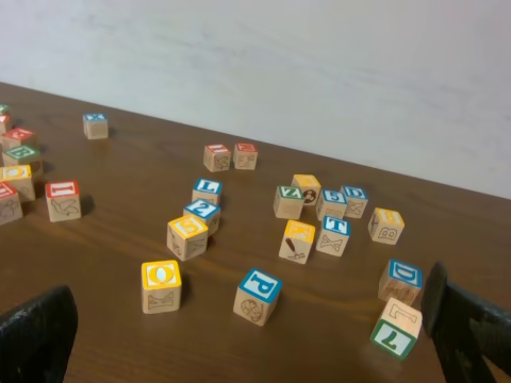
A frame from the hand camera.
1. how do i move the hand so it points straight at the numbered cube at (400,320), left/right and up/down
Right 12.5 cm and down 14.3 cm.
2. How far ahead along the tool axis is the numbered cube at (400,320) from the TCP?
14.1 cm.
